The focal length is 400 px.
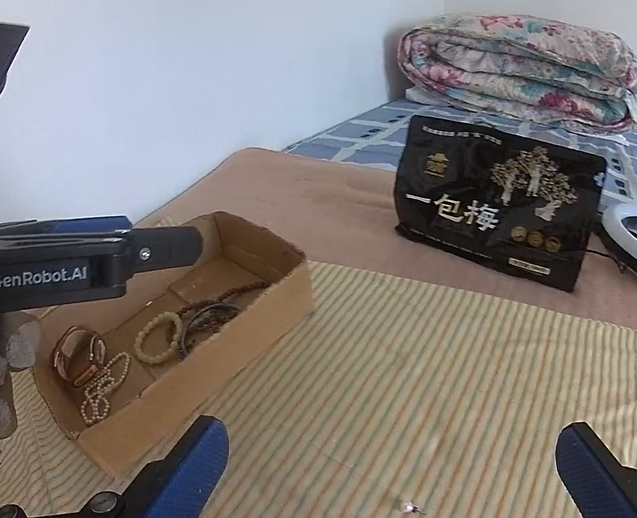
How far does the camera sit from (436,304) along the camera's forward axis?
1.240 feet

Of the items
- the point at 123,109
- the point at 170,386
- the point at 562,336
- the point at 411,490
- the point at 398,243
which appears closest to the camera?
the point at 411,490

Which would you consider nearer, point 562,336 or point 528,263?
point 562,336

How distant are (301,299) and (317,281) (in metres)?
0.069

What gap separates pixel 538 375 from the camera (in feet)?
0.949

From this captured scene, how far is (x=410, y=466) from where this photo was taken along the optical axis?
0.246 metres

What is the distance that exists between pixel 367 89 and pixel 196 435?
1149 millimetres

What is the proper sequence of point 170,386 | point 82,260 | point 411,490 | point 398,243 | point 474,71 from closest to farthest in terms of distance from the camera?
1. point 82,260
2. point 411,490
3. point 170,386
4. point 398,243
5. point 474,71

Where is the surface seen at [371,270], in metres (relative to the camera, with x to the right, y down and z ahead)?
(0.058, 0.013, 0.440)

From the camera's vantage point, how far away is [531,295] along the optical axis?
37.9 cm

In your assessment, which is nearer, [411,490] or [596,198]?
[411,490]

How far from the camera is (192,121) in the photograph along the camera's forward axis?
0.660 m

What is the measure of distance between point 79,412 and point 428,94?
3.858 feet

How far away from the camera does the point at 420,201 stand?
1.501ft

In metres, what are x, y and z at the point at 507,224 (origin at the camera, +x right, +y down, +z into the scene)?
(0.201, -0.040, 0.398)

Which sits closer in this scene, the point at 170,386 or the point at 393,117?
the point at 170,386

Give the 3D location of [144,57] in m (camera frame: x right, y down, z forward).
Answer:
(-0.283, -0.318, 0.533)

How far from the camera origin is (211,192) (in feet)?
2.143

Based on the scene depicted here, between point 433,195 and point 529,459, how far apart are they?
30.9cm

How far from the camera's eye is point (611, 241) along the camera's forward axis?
1.359ft

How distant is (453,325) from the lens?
0.353 m

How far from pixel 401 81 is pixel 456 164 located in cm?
96.4

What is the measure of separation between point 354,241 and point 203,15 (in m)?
0.487
